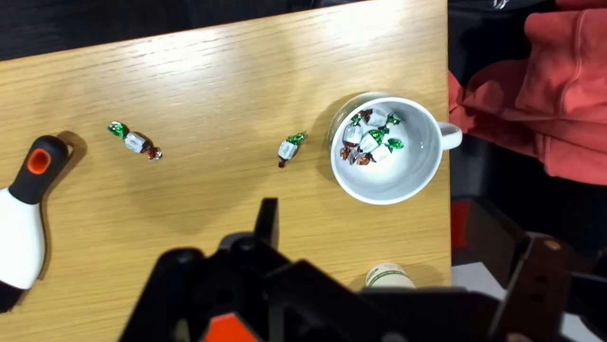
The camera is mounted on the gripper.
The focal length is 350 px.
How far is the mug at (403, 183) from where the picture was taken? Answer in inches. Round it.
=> 17 inches.
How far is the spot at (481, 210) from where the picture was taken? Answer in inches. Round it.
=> 6 inches.
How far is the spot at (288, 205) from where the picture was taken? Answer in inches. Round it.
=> 19 inches.
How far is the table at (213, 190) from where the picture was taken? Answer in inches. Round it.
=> 18 inches.
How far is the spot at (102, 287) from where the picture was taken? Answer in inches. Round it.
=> 20 inches.
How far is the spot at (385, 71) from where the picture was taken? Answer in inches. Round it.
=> 17 inches.
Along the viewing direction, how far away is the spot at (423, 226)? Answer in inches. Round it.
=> 20 inches.
